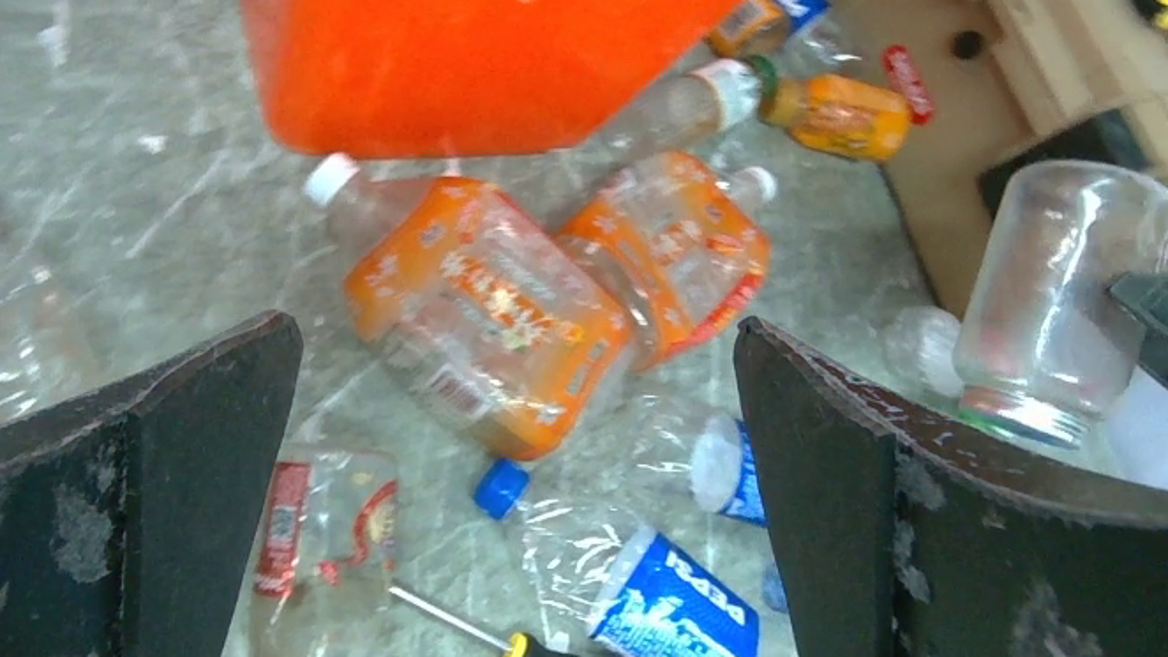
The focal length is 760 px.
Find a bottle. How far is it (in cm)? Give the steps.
Pixel: (498, 331)
Edges: (323, 161), (581, 413)
Apparent size = √((581 − 323)² + (413 − 161)²) = 361 px
Physical size ≈ 19.0 cm
Distance from the camera = focal length × physical size ÷ apparent size = 760 × 19.0 ÷ 361 = 40.0 cm
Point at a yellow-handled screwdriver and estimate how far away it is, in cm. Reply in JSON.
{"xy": [461, 624], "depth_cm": 39.0}
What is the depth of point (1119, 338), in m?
0.34
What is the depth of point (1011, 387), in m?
0.35
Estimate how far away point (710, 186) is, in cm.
53.3
